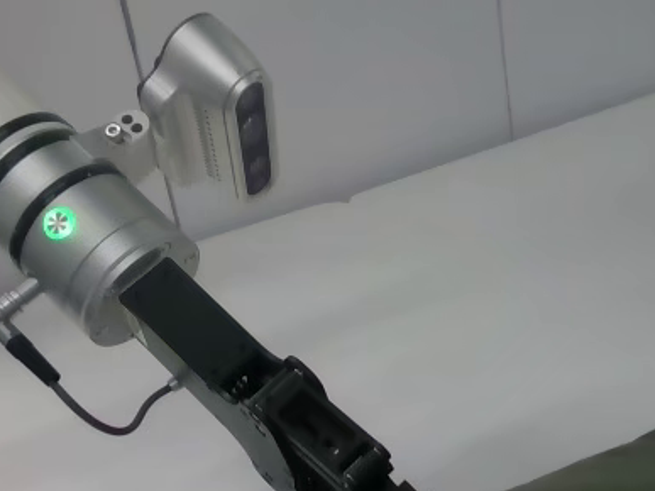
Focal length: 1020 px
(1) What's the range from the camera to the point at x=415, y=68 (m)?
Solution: Approximately 1.034 m
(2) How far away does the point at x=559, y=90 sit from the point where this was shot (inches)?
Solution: Approximately 44.3 in
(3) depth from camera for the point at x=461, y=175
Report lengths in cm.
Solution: Approximately 101.5 cm
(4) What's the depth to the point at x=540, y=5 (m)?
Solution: Approximately 1.085 m
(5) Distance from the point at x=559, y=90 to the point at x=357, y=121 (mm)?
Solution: Approximately 252 mm
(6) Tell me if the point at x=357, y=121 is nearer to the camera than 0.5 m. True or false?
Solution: False
